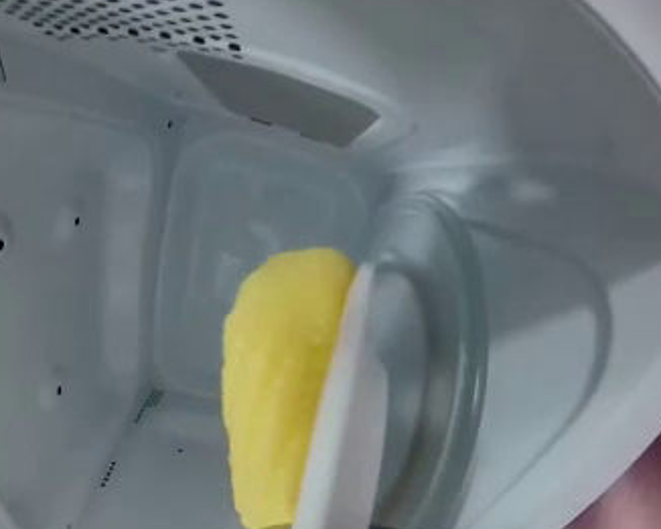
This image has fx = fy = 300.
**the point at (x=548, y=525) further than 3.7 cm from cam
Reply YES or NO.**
YES

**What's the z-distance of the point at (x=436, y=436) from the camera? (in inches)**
Approximately 3.9 in

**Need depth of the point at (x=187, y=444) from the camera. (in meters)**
Approximately 0.245 m

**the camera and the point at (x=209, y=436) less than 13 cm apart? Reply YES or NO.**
NO

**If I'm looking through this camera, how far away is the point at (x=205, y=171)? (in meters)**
Approximately 0.253 m

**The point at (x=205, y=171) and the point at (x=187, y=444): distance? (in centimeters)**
Approximately 25.3 cm

